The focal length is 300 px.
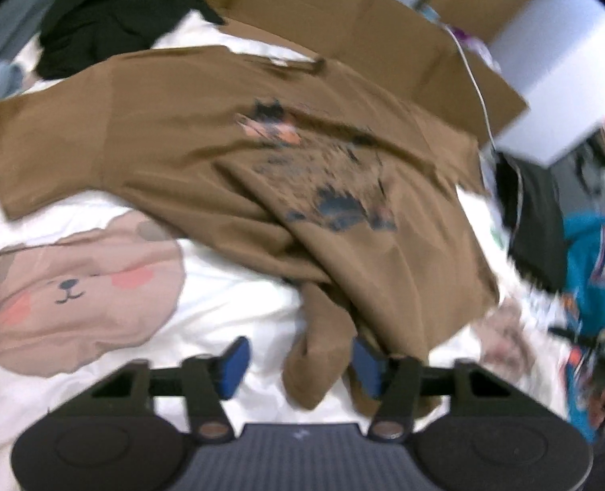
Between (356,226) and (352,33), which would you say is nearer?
(356,226)

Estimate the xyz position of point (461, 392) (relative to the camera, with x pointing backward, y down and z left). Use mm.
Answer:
(-65, 39, -44)

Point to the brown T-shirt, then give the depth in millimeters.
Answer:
(232, 150), 312 millimeters

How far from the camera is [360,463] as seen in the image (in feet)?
0.143

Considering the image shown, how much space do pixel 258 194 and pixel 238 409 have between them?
0.195m

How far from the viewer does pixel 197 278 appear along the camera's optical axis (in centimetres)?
23.5

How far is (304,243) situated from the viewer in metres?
0.265

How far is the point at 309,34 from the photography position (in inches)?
22.18

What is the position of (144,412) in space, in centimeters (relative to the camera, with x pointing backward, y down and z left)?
(-5.6, 4.0, 3.9)

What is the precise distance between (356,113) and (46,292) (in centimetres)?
49.3

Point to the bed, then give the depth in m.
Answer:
(224, 278), 0.244 m

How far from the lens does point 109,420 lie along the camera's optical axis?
4.9 centimetres

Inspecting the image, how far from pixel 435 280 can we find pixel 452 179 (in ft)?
0.776

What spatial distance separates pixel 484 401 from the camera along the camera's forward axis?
0.058 metres

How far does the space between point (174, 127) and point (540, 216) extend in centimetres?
66.8

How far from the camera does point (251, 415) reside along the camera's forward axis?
0.666 feet

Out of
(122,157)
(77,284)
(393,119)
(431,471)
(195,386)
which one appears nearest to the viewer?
(431,471)

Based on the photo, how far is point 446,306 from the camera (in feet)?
1.068

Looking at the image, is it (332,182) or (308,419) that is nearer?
(308,419)
